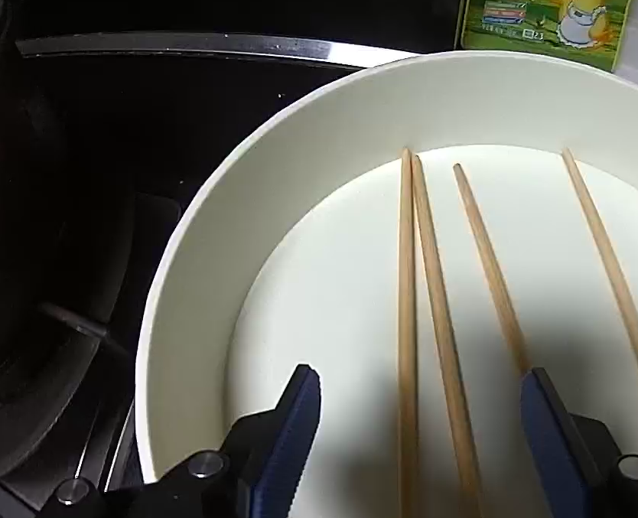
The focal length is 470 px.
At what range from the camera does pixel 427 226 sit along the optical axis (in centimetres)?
21.8

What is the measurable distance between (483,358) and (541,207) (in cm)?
8.9

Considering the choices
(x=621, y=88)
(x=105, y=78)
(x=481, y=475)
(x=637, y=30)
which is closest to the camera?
(x=481, y=475)

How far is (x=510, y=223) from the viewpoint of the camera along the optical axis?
21.8cm

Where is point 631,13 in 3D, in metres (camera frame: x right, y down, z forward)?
(0.242, -0.205, 0.280)

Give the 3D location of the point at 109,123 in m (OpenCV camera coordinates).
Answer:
(-0.170, -0.103, 0.333)

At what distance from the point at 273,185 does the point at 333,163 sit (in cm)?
3.6

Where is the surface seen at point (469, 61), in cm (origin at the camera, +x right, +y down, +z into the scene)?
(6.9, -9.6, 20.3)

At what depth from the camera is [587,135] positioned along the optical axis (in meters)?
0.216

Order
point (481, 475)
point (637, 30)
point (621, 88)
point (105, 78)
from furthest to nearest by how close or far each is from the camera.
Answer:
point (105, 78) > point (637, 30) > point (621, 88) > point (481, 475)

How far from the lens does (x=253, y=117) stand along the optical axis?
31.4 centimetres

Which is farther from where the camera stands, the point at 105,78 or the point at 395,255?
the point at 105,78

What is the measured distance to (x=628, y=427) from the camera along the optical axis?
0.161 meters

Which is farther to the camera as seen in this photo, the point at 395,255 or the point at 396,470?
the point at 395,255

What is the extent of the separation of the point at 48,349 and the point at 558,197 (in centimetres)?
26.6

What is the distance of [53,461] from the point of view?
0.204m

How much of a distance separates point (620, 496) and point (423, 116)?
199 millimetres

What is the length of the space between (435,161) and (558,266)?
0.277ft

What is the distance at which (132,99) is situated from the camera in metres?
0.345

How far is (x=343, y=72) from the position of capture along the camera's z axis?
327 mm

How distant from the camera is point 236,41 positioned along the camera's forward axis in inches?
13.94

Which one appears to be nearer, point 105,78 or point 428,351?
point 428,351

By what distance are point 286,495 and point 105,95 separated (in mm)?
370
